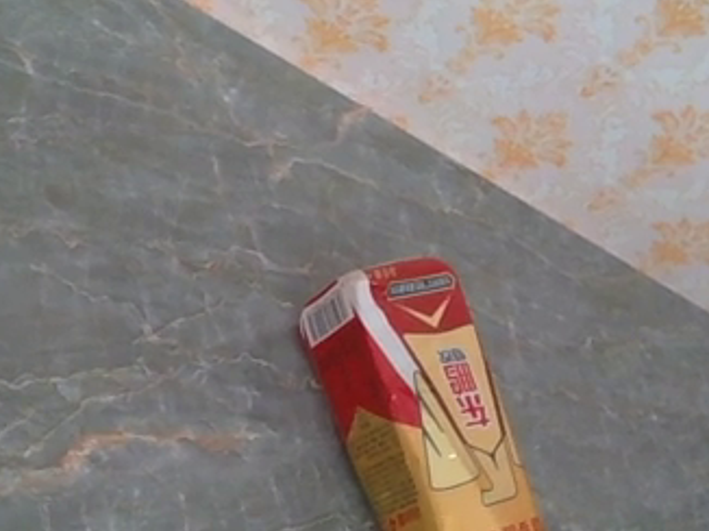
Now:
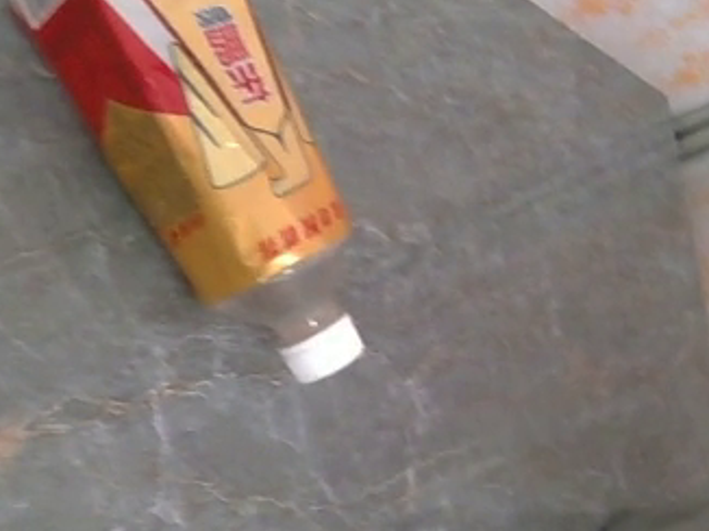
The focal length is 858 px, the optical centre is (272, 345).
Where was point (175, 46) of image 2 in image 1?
[418, 374]
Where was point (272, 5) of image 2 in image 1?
[499, 334]
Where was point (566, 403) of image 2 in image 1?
out of view
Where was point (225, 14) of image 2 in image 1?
[461, 354]
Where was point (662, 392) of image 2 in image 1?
out of view
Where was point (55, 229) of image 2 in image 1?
[313, 511]
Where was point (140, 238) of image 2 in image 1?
[378, 524]
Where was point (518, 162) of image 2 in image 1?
out of view
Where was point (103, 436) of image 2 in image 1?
out of view
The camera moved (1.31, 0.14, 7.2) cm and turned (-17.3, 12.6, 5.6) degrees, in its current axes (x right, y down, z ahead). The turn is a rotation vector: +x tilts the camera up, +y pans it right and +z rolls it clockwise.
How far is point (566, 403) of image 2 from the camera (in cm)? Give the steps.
Match in image 1: out of view, so can't triangulate
Estimated depth ≈ 49.8 cm
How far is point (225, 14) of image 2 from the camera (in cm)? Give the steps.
Match in image 1: (461, 354)
Lens distortion: small
With the camera's turn undone = (461, 354) rotated by (17.3, -12.6, -5.6) degrees = (259, 80)
Shift in y = 80 - 14 = 66 px
Pixels from centre = 80 - 345 = -265 px
Depth = (focal length × move down - pixels from centre × move ahead) / shift = (858 × 0.14 - (-265) × 7.2) / 66 = (120.12 - (-1908)) / 66 = 2028.12 / 66 = 30.7 cm
